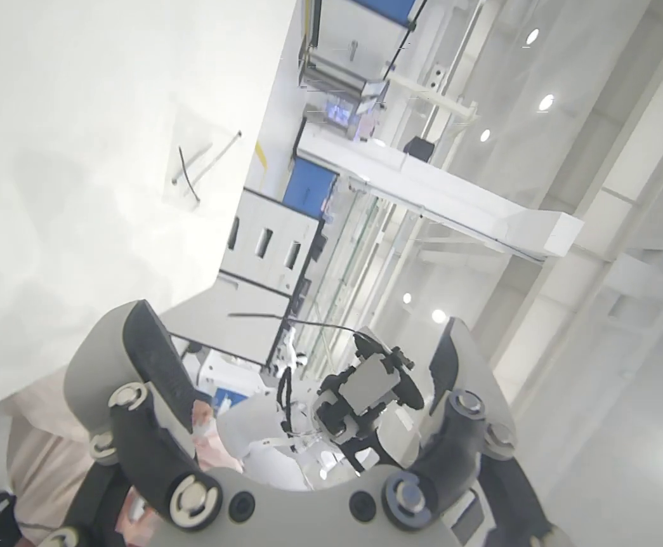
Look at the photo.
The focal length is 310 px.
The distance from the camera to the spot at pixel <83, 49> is 16 centimeters.
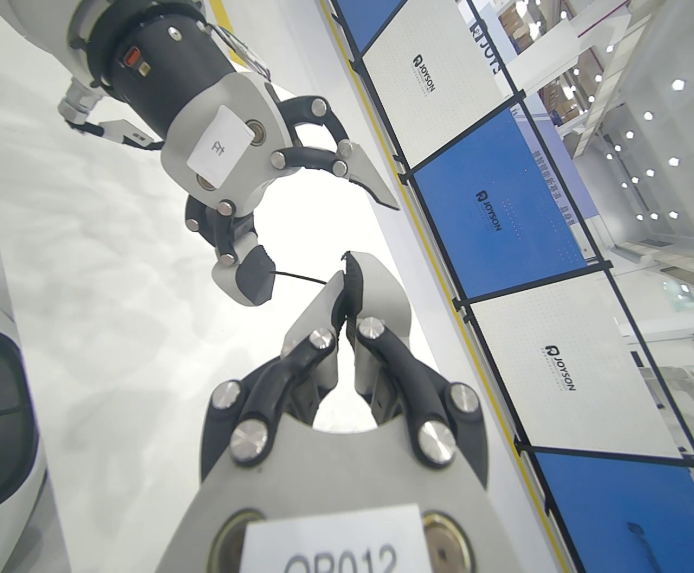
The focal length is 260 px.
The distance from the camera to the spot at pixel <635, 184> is 496 centimeters.
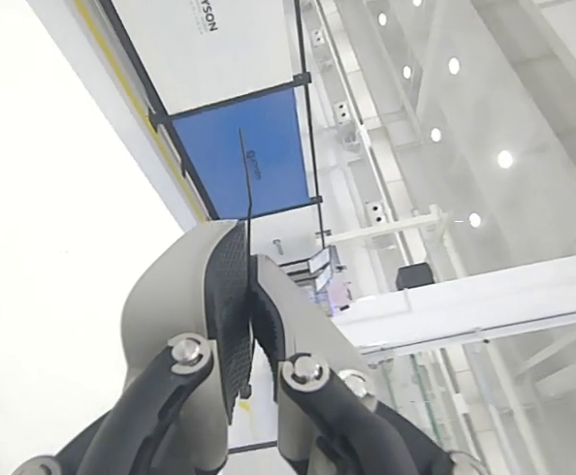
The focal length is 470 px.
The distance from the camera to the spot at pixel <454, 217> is 549 centimeters.
